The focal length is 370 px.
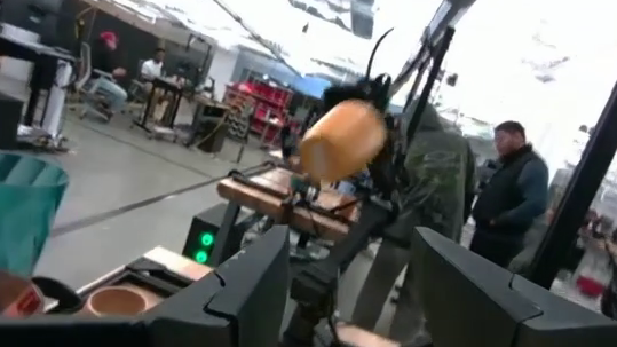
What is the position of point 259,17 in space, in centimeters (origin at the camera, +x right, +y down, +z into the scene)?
(-71.2, -226.9, 545.5)

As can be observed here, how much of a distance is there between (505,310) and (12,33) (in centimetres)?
468.9

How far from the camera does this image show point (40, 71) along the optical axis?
3.817 metres

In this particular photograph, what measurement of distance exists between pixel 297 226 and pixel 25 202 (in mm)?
1554

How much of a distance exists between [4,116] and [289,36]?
3.578 meters

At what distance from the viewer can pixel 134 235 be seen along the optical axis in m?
2.895

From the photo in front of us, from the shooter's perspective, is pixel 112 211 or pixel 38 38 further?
pixel 38 38

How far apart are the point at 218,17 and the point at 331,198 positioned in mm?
4365

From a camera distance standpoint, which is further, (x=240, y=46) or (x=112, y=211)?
(x=240, y=46)

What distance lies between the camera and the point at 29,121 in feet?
12.890

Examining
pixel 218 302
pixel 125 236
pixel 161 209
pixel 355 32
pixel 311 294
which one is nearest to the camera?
pixel 218 302

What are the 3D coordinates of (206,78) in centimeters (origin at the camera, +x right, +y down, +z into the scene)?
(-154.1, -144.2, 570.5)

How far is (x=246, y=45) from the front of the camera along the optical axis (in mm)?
5558

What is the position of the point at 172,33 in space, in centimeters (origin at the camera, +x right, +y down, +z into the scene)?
(-198.3, -203.8, 549.5)

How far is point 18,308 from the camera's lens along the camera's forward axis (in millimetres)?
263

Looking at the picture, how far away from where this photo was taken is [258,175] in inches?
91.87

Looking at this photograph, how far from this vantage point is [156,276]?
79.7 cm

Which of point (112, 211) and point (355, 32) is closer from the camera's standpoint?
point (112, 211)

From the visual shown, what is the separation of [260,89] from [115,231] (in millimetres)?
3407

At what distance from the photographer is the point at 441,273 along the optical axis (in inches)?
3.25

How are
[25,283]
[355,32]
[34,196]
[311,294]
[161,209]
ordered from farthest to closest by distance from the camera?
[355,32]
[161,209]
[311,294]
[34,196]
[25,283]

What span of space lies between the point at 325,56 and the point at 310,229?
4.128 metres

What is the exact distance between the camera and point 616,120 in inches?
23.03
